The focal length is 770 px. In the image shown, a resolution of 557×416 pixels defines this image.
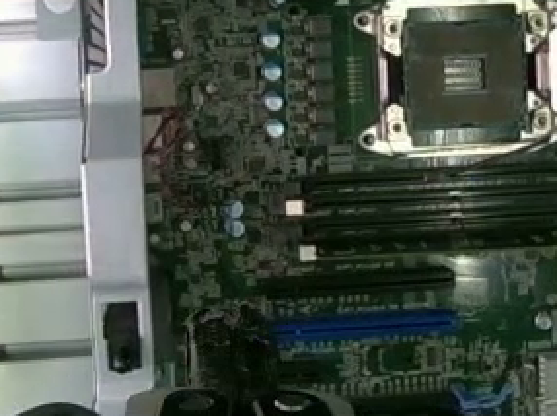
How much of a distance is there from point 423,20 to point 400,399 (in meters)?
0.181

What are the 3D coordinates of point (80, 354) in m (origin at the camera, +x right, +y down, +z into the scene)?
(-0.098, 0.072, 0.380)

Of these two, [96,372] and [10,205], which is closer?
[96,372]

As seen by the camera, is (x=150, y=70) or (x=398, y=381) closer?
(x=150, y=70)

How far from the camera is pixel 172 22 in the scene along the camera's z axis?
344 millimetres

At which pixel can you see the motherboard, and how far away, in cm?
[446, 224], 37.6 cm

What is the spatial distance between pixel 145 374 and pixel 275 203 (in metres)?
0.154

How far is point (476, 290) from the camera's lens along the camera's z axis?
0.384 meters

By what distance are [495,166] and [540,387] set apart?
4.25 inches

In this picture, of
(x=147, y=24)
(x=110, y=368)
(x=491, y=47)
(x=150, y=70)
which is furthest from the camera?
(x=491, y=47)

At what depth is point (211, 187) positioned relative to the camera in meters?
0.359

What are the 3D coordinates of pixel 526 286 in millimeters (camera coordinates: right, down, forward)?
(117, 36, 387)

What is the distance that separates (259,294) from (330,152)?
0.075m

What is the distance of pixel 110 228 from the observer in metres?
0.207

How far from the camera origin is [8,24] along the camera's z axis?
1.153 feet

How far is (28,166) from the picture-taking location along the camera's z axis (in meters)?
0.363

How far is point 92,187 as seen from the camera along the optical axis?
0.205 metres

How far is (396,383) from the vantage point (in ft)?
1.268
